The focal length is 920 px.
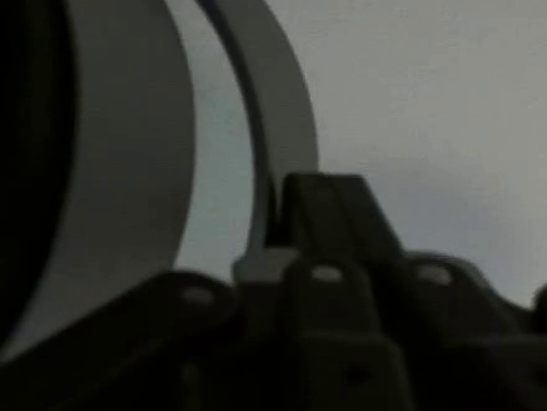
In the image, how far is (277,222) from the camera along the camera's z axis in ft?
0.554

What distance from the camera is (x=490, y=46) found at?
0.677 m

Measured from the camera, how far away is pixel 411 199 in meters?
0.736

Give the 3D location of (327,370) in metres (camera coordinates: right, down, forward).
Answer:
(0.005, 0.017, 0.101)

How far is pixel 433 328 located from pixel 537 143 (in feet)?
1.951

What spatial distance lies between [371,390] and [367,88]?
633 millimetres

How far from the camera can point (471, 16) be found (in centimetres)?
67.4

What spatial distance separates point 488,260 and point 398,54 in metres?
0.171

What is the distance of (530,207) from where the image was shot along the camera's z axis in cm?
70.4

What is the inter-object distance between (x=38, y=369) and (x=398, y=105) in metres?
0.630

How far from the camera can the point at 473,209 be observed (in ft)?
2.363

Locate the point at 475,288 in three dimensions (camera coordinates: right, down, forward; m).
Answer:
(0.027, 0.011, 0.132)

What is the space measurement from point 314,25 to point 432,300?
610 millimetres

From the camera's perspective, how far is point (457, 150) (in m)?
0.710

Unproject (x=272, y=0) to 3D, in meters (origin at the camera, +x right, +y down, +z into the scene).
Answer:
(-0.001, -0.162, 0.722)

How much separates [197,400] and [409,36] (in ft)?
1.971

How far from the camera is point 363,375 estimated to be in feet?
0.331

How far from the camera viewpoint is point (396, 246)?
5.64 inches

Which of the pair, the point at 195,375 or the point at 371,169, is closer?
the point at 195,375
